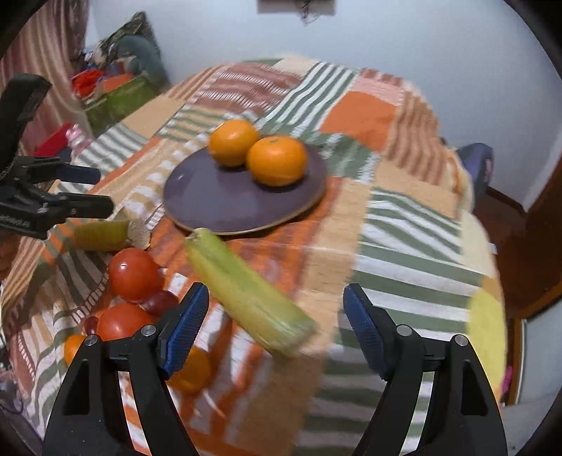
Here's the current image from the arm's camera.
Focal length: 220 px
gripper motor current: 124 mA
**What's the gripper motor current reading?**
The gripper motor current is 124 mA.

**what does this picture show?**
A gripper's view of fruit- and vegetable-like items and a dark plate on a patterned cloth.

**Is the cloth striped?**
Yes, it has stripes in several colors.

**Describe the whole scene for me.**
A table or similar surface with a striped, multicolored cloth holds a dark round plate with two orange fruits on it. A green, elongated item lies in the middle, with red and orange round items and another green piece to the left. Black gripper fingers show at the bottom, and another black device reaches in from the left.

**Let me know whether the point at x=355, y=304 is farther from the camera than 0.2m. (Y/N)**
N.

